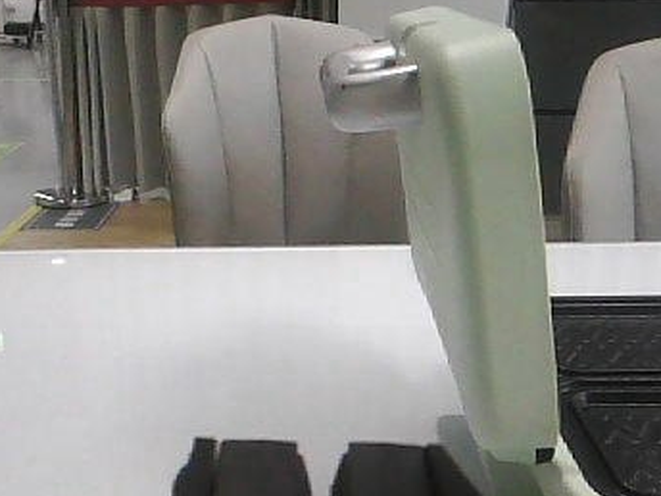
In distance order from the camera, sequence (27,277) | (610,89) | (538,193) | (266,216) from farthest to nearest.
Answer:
(266,216)
(610,89)
(27,277)
(538,193)

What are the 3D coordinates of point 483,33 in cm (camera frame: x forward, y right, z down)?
(34.5, 5.5, -7.7)

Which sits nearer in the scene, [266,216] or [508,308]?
[508,308]

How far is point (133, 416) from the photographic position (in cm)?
58.0

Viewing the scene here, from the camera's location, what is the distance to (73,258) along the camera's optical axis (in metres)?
0.88

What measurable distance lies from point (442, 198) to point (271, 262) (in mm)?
520

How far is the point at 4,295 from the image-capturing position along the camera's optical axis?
0.79 meters

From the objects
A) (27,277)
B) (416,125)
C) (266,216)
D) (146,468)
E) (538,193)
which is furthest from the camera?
(266,216)

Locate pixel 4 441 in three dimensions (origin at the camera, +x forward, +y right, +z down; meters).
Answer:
(0.551, -0.191, 0.113)

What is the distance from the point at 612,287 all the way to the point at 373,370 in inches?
10.54

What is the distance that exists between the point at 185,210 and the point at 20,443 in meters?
1.10

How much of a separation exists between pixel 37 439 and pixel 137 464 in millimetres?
71

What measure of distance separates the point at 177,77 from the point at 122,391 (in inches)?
44.53

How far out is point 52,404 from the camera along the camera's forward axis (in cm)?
59.5

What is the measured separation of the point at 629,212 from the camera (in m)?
1.36

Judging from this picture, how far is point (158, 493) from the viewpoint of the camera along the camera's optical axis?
1.626 ft

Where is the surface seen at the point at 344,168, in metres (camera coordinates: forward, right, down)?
(1.764, 0.027, -0.149)

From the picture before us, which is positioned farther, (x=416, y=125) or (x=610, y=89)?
(x=610, y=89)

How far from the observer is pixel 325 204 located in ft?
5.84

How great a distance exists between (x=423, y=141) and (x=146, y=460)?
0.26 meters

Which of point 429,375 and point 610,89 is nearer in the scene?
point 429,375

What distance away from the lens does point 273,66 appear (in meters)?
1.76

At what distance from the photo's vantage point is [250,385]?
0.62 metres
